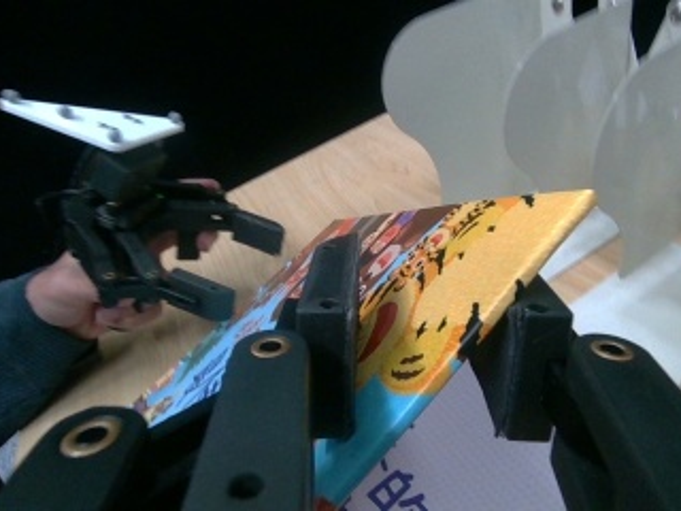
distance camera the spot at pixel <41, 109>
269 mm
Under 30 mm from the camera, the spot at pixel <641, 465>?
No
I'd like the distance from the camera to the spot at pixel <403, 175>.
486 mm
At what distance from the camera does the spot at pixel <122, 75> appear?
811 mm
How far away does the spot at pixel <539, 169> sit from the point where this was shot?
289 mm
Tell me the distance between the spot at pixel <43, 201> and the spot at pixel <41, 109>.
62 mm
